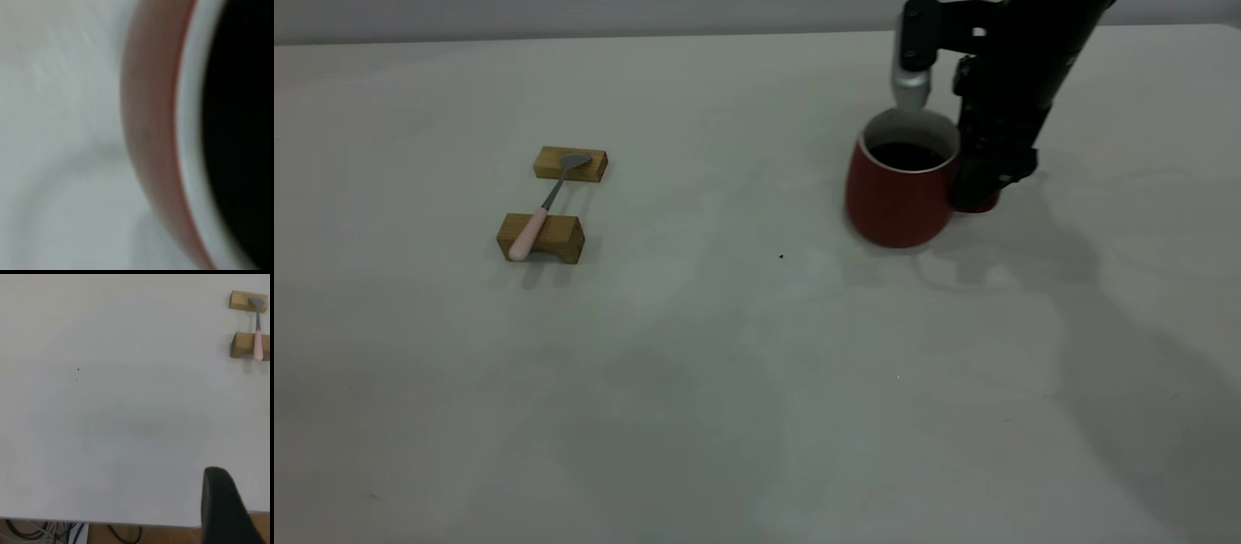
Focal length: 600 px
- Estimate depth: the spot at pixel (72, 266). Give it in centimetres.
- Approx. 18.2 cm
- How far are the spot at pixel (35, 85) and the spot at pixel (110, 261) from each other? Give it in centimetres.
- Approx. 5.8 cm
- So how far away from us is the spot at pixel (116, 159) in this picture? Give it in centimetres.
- Approx. 17.9 cm
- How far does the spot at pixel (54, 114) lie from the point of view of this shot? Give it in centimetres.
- Approx. 17.7 cm
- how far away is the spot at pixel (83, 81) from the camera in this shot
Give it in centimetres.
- Approx. 17.6 cm
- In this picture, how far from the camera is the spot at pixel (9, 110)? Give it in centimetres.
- Approx. 17.6 cm
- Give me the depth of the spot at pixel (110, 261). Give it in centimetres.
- Approx. 18.3 cm
